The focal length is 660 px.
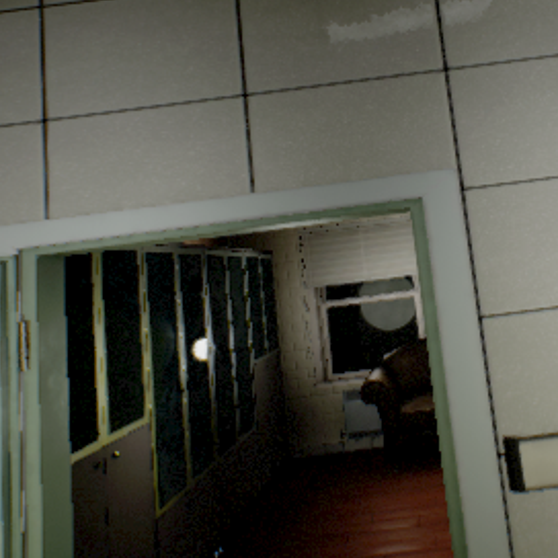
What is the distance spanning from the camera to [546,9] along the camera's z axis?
2344mm

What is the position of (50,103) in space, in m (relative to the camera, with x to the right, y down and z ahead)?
(-0.90, -0.73, 2.82)

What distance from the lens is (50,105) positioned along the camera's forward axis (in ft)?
9.27

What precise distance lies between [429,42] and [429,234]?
78cm

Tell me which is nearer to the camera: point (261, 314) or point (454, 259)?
point (454, 259)

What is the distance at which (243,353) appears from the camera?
622 centimetres

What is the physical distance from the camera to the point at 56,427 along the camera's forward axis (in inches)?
115

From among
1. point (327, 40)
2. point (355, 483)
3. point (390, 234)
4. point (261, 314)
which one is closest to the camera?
point (327, 40)

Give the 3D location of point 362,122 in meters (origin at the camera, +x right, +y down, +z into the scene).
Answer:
(0.33, -0.62, 2.53)

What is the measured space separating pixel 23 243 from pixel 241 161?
0.89m

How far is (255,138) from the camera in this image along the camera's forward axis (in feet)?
8.63

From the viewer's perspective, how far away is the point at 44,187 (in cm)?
283

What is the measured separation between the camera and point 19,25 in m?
2.85

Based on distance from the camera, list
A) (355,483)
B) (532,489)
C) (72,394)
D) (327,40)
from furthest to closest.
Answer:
(355,483)
(72,394)
(327,40)
(532,489)

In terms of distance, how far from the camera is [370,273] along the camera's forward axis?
7462mm

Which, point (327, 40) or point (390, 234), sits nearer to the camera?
point (327, 40)

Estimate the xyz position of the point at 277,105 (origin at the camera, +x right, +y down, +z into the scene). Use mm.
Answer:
(0, -700, 2607)

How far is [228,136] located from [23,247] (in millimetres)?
885

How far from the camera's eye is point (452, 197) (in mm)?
2432

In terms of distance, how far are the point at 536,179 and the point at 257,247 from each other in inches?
219

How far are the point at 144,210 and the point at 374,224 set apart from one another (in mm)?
4985

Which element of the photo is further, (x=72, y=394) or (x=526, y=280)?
(x=72, y=394)

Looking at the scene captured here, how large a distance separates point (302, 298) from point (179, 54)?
516cm
